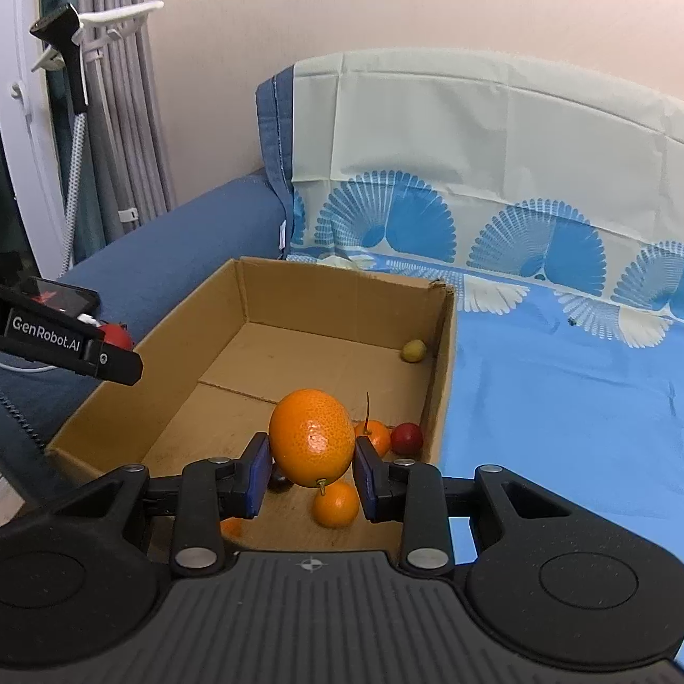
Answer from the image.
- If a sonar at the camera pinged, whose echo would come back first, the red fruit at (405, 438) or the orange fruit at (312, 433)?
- the orange fruit
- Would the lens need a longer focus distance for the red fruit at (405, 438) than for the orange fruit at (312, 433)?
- yes
